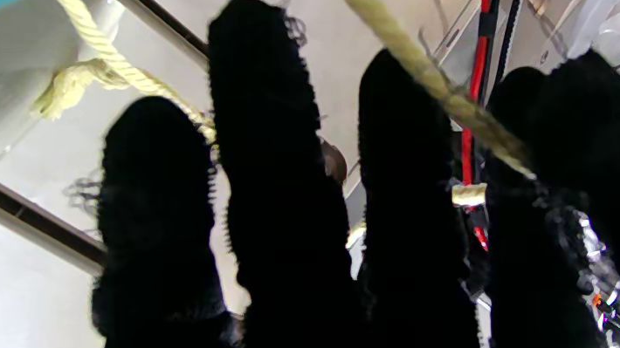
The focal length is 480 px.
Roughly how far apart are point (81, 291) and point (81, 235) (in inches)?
12.79

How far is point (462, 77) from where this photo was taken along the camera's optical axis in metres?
0.61

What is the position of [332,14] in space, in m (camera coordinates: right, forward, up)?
(0.028, 0.552, 0.188)

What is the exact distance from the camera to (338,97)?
568mm

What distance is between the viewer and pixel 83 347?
49.9 cm

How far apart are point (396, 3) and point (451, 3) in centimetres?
8.6

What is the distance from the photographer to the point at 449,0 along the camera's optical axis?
59.2cm

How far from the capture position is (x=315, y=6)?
0.54 m

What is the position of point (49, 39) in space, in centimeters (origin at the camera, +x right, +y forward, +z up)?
(-12.0, 23.9, 6.4)

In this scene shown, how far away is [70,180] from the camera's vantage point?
0.48 metres

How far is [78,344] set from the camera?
497mm

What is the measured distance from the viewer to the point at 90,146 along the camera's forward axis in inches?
18.99

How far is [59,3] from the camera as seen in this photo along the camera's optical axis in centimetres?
23.4

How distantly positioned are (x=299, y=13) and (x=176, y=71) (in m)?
0.15

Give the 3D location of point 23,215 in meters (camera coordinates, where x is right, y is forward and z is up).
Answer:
(-0.104, 0.196, -0.015)
